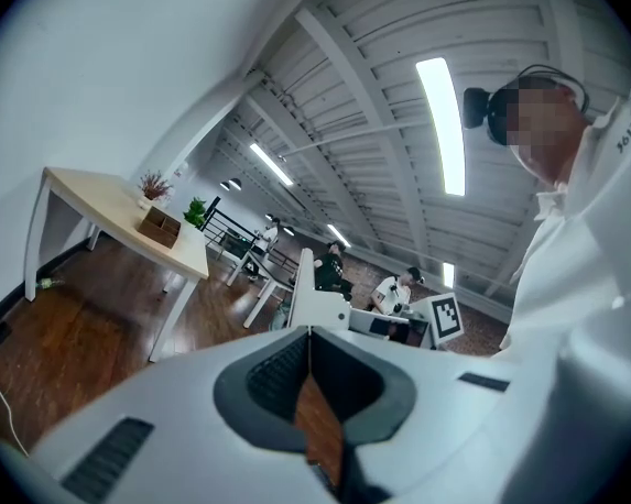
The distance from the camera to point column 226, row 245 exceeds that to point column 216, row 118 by 6.7ft.
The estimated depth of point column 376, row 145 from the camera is 6.5ft.
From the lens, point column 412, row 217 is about 8.0ft away.
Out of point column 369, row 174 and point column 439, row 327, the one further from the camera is point column 369, row 174.
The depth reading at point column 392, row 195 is 9.0ft.
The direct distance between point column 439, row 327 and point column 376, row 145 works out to 8.1ft.
